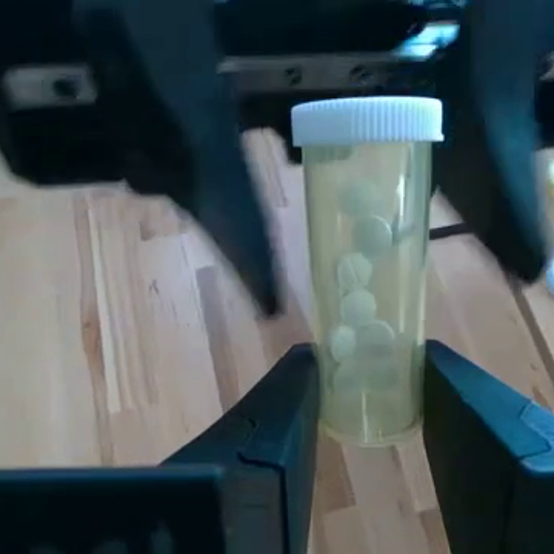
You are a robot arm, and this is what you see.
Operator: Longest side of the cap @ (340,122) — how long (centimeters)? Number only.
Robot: 2.7
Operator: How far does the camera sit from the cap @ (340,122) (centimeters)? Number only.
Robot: 8.7
